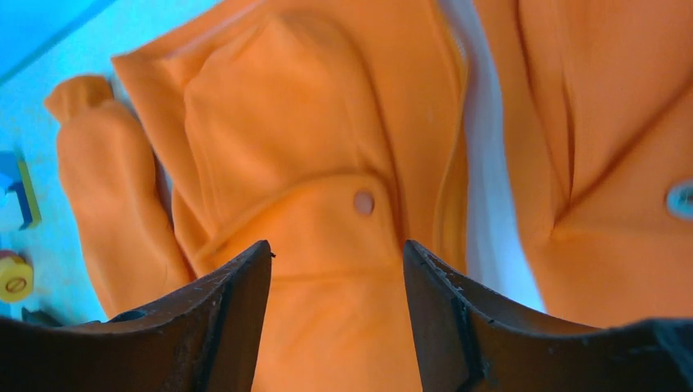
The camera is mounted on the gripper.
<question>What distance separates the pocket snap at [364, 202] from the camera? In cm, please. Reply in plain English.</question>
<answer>Measured from the camera, the pocket snap at [364, 202] is 21.5 centimetres away.</answer>
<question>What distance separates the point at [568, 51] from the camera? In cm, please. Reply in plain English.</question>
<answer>Measured from the camera, the point at [568, 51] is 16.1 centimetres away.</answer>
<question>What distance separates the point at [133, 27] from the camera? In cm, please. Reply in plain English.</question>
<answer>Measured from the camera, the point at [133, 27] is 35.5 centimetres away.</answer>
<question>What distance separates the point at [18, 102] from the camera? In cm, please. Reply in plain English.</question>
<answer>Measured from the camera, the point at [18, 102] is 52.3 centimetres away.</answer>
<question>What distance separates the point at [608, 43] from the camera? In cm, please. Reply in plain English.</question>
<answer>Measured from the camera, the point at [608, 43] is 15.2 centimetres away.</answer>
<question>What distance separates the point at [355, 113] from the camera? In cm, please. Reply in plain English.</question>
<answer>Measured from the camera, the point at [355, 113] is 21.6 centimetres away.</answer>
